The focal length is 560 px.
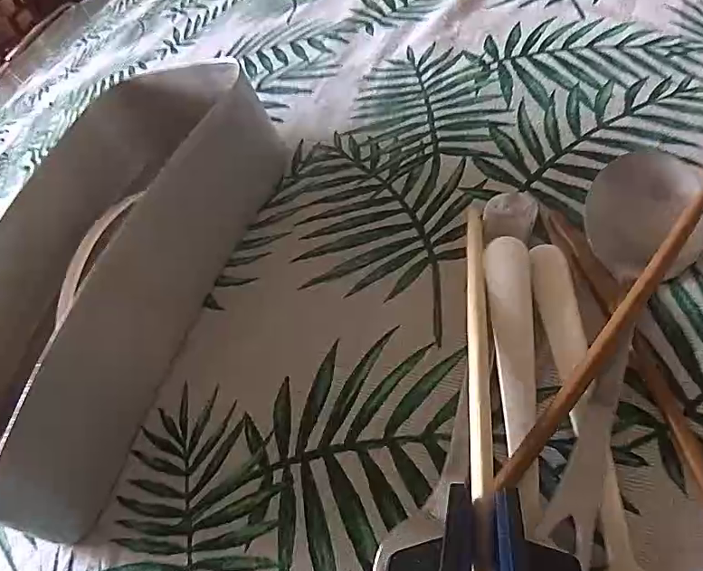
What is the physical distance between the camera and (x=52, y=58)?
0.647m

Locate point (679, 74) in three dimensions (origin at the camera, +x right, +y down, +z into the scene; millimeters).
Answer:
(146, -106, 217)

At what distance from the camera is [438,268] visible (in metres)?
0.194

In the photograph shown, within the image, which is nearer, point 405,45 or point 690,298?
point 690,298

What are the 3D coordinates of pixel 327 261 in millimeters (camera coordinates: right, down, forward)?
(-10, -9, 215)

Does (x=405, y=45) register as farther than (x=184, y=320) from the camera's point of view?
Yes

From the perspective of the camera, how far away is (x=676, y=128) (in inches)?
7.74

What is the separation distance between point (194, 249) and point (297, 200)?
51 mm

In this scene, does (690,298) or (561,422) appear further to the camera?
(690,298)

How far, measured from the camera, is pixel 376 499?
0.153 metres

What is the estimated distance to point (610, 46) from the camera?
243 millimetres

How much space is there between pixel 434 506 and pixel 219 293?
129mm

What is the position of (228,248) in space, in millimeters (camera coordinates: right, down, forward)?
(-53, -17, 235)

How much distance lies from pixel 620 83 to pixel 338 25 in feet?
0.632

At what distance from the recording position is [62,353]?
0.553 feet

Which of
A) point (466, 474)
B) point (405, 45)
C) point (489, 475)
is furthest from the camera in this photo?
point (405, 45)

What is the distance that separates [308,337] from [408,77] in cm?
15.3

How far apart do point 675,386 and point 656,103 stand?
13.6cm

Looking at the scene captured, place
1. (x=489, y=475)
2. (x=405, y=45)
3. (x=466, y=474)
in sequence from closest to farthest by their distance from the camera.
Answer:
(x=489, y=475) < (x=466, y=474) < (x=405, y=45)

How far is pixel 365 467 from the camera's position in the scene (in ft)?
0.526

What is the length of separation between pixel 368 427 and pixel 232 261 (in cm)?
10.3

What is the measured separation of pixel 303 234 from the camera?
22.9 centimetres

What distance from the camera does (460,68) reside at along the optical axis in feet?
0.870
